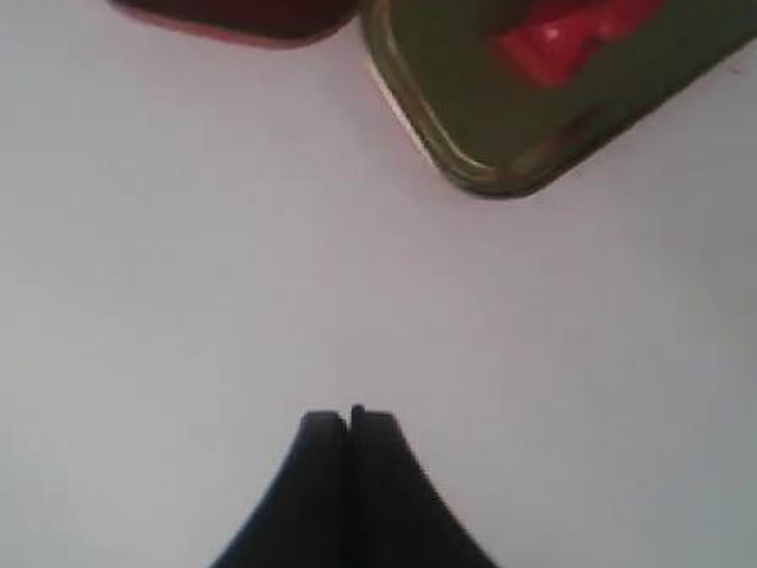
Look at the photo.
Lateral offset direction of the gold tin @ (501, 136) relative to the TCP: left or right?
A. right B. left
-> A
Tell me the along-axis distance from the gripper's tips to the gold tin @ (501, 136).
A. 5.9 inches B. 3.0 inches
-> A
